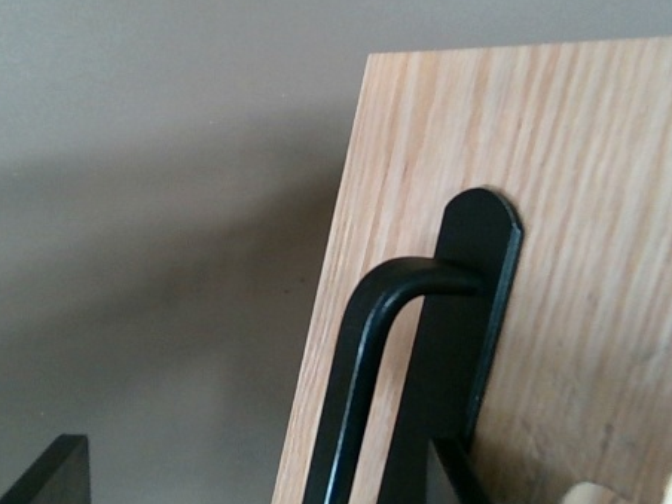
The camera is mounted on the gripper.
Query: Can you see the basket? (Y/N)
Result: N.
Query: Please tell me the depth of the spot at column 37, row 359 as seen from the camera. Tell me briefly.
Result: 35.0 cm from the camera.
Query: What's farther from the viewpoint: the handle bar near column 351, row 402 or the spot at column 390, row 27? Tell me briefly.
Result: Looks like the spot at column 390, row 27.
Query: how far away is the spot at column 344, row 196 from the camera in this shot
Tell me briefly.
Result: 22.7 cm.
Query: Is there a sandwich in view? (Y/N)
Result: N.
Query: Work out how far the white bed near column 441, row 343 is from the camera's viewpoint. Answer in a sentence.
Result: There isn't a white bed in this view.
